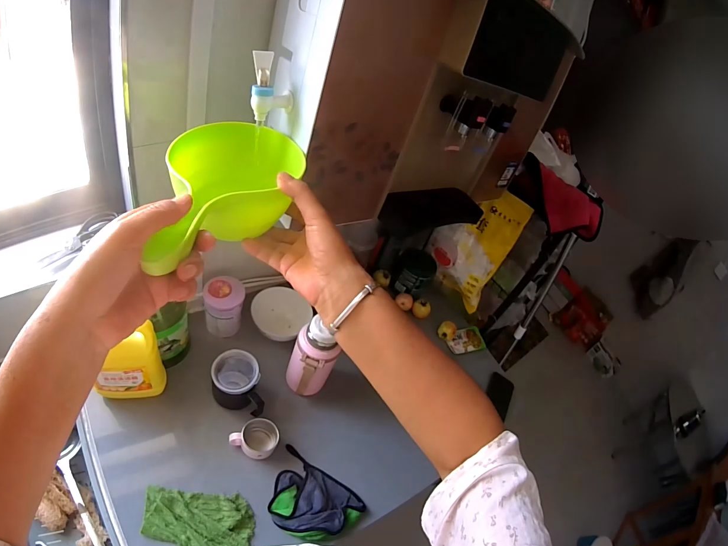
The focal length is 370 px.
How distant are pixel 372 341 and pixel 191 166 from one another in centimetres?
29.3

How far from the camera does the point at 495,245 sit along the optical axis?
89.5 cm

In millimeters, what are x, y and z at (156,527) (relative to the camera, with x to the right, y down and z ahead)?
(-325, 434, 429)

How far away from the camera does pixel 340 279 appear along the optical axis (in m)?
0.333

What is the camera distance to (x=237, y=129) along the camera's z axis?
41.0 centimetres

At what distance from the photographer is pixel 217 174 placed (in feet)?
1.345

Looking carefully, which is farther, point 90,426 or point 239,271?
point 239,271

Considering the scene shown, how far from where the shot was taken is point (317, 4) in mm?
309

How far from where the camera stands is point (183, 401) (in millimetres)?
1015

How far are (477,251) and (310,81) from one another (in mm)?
674

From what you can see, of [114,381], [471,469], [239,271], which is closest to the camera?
[471,469]

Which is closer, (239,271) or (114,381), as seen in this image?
(114,381)

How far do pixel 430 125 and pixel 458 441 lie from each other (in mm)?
426

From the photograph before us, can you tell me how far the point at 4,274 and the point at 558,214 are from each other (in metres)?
1.148

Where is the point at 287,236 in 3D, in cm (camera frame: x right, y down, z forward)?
(-8.9, -4.3, 42.0)

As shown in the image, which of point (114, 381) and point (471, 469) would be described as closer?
point (471, 469)

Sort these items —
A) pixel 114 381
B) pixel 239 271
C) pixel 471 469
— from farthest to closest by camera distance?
1. pixel 239 271
2. pixel 114 381
3. pixel 471 469

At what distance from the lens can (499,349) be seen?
215.6 cm

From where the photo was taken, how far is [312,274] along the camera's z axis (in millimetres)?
352

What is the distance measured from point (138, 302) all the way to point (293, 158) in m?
0.267

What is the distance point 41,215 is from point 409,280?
906 mm

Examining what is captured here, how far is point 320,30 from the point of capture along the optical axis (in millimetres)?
321

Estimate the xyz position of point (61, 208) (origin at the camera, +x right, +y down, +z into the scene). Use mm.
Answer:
(-596, -145, 542)
